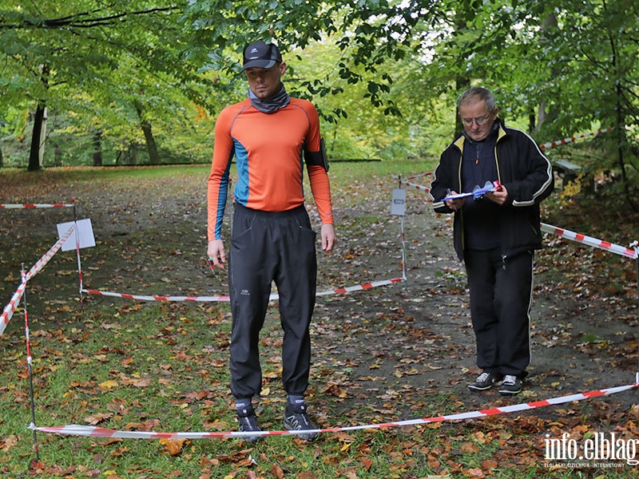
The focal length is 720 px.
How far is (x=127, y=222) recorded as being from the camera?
14699 mm

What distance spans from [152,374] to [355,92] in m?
18.5

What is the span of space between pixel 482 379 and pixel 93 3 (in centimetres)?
934

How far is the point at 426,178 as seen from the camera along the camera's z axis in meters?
20.3

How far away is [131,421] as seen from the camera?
4888mm

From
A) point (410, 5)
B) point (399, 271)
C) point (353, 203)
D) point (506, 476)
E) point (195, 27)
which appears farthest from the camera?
point (353, 203)

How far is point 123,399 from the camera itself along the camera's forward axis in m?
5.32

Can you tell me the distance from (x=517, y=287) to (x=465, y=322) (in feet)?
8.29

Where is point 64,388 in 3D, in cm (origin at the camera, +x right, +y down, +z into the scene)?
(-199, 116, 558)

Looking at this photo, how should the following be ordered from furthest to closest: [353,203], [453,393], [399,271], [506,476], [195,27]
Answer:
[353,203] > [399,271] > [195,27] > [453,393] > [506,476]

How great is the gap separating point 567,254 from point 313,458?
22.4ft

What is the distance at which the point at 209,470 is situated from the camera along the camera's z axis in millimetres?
4013

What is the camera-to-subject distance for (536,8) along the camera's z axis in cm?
812

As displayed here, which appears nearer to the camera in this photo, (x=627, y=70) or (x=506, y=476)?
(x=506, y=476)

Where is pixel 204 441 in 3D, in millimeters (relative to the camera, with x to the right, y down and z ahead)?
(-709, 1247, 4430)

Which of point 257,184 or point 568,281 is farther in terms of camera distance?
point 568,281

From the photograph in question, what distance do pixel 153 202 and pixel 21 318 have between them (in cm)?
1056

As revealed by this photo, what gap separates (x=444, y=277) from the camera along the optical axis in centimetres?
957

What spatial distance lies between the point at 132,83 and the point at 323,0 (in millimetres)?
11569

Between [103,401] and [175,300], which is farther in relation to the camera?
[175,300]

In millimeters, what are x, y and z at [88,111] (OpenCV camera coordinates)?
(-8286, -4594, 25628)

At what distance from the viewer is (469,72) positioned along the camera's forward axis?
38.6ft

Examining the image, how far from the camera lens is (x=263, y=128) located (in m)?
4.18
